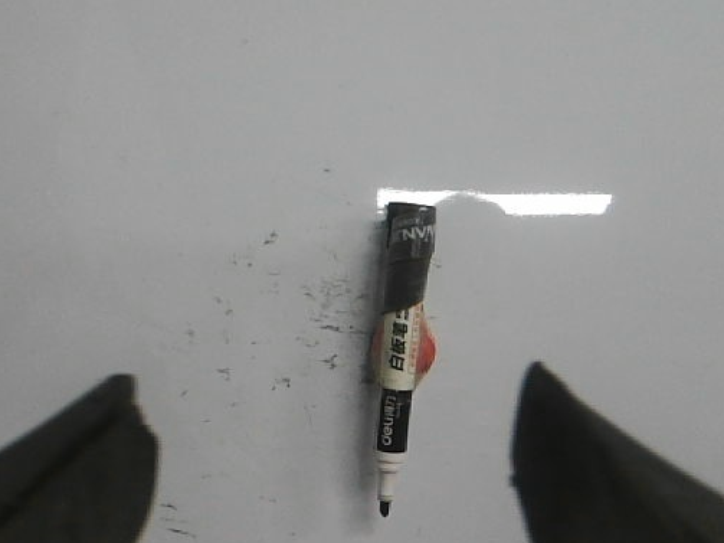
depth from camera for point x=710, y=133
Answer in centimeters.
33.8

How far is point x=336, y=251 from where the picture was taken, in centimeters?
33.1

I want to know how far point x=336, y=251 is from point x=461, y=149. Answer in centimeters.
7.6

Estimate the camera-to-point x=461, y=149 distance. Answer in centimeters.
33.1

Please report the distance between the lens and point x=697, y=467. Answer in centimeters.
35.0

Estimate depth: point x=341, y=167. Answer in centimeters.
32.8

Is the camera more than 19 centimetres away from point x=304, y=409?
Yes

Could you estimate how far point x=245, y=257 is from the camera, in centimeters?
32.8

